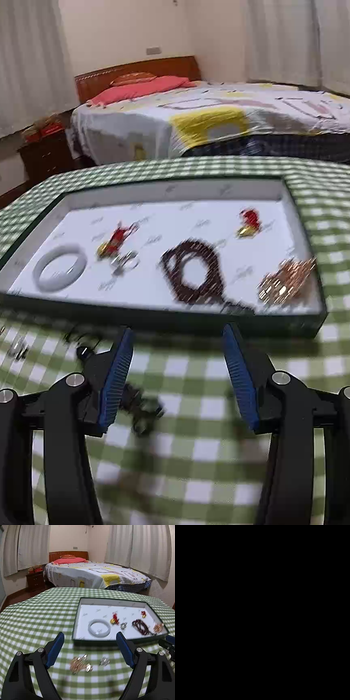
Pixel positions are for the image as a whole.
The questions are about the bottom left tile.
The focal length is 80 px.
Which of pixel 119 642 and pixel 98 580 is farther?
pixel 98 580

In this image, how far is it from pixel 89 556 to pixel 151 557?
208.8 cm

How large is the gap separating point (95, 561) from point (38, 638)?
2.788m

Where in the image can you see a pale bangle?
(99, 628)

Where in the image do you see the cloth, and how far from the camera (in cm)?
(27, 619), 27.2 cm

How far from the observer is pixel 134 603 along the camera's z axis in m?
0.350

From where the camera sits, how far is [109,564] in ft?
5.682

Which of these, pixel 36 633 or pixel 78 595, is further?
pixel 78 595

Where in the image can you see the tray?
(76,619)

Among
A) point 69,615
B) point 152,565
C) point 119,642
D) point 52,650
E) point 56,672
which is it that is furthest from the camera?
point 152,565

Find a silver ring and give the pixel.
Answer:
[123, 625]

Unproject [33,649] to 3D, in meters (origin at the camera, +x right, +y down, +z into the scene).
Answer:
(-0.150, 0.103, 0.178)

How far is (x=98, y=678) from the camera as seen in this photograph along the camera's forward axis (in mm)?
136

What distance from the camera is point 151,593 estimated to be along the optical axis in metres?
1.378

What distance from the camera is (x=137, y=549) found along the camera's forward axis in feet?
3.685

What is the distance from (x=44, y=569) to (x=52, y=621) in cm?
229.0

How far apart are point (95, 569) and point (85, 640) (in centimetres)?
83.0

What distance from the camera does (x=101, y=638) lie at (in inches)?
8.79

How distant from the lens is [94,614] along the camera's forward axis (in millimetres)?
310

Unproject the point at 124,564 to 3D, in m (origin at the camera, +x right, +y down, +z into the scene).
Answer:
(0.839, -1.115, 1.546)

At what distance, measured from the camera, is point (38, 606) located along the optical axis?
34.3cm
